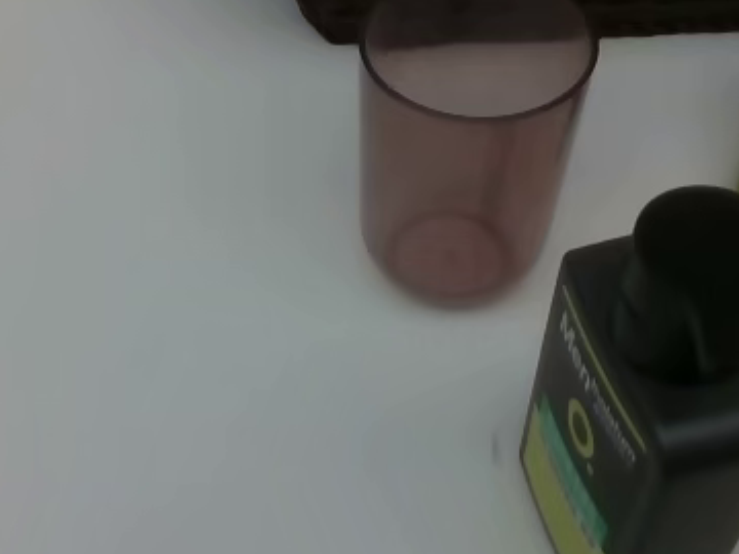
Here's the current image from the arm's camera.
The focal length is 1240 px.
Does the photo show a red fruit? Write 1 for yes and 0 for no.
0
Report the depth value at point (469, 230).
About 0.378 m from the camera.
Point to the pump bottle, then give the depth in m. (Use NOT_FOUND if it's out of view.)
(657, 429), 0.274 m
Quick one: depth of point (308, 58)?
Roughly 0.489 m from the viewpoint.
